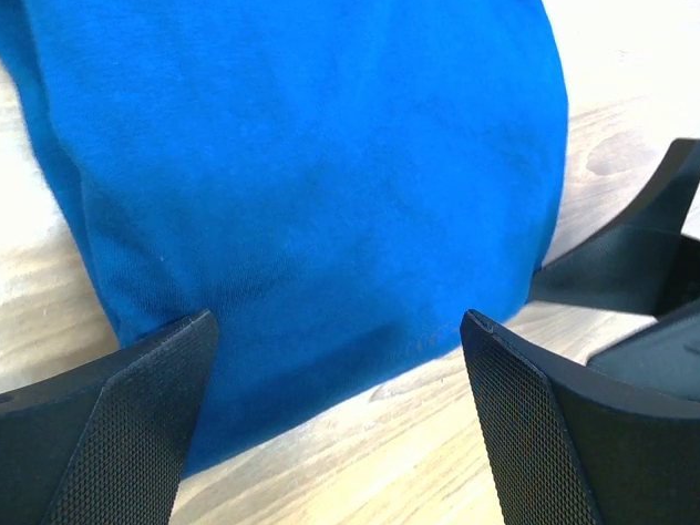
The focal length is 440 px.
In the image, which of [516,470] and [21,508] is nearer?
[21,508]

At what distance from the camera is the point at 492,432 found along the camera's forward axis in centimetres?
11.7

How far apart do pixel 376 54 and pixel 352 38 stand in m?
0.01

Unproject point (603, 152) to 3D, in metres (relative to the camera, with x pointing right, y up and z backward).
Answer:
(0.180, 0.078, -0.305)

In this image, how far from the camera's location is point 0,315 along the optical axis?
0.13m

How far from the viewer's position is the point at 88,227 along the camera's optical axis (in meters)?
0.13

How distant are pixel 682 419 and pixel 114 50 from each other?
6.51 inches

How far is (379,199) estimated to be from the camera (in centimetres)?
18.6

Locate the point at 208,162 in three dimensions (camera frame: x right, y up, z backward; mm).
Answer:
(-48, 34, -148)

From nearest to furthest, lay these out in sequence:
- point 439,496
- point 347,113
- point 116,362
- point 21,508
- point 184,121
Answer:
point 21,508 < point 116,362 < point 184,121 < point 347,113 < point 439,496

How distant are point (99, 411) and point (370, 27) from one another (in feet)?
0.56

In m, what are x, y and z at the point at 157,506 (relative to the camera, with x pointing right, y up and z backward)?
(-0.048, -0.060, -0.106)

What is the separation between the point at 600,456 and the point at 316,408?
127 millimetres

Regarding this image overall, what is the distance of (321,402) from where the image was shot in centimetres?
17.7

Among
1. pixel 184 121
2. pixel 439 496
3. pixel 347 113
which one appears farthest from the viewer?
pixel 439 496

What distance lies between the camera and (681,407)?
6.6cm

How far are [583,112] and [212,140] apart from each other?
25.7 centimetres

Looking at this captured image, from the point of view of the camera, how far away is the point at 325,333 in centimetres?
17.4

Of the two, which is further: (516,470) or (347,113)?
(347,113)

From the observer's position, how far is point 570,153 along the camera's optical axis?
284 millimetres

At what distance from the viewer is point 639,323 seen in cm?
33.7

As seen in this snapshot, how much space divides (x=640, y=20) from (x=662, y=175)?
7.12 inches
